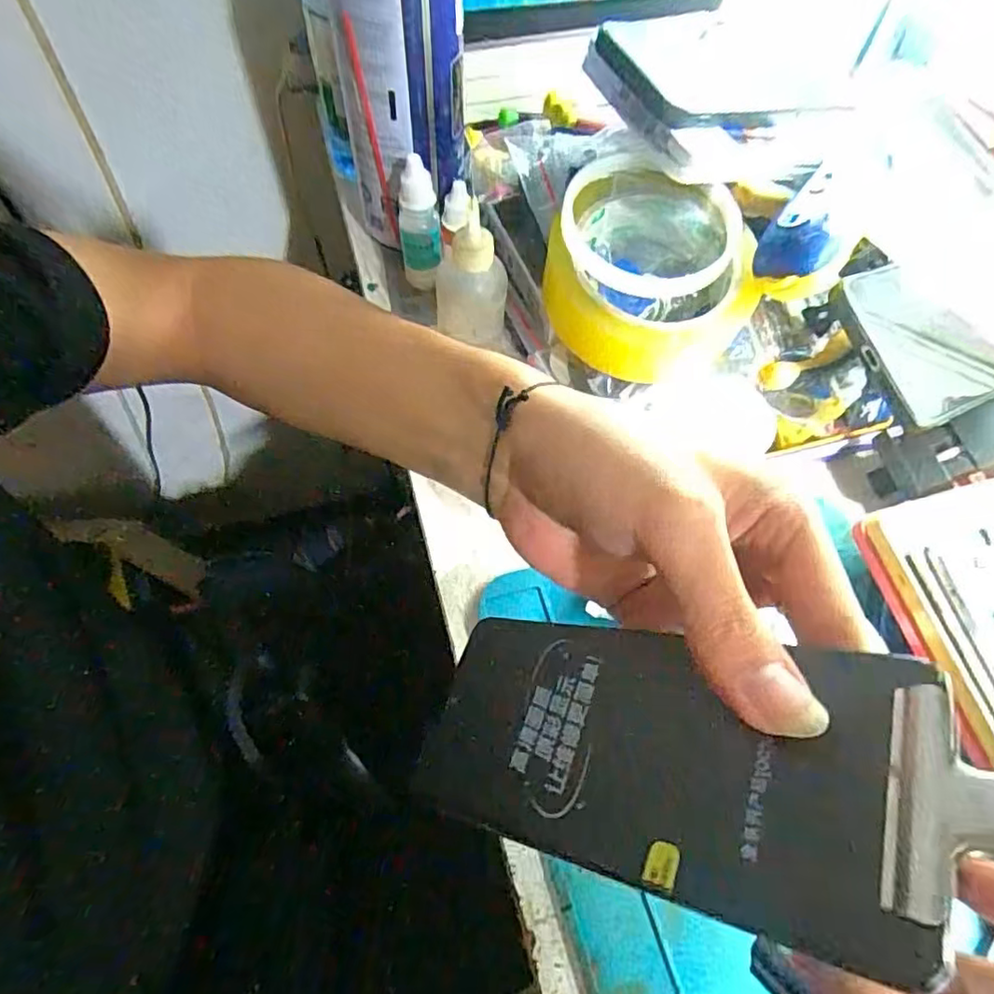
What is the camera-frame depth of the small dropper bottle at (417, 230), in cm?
34.4
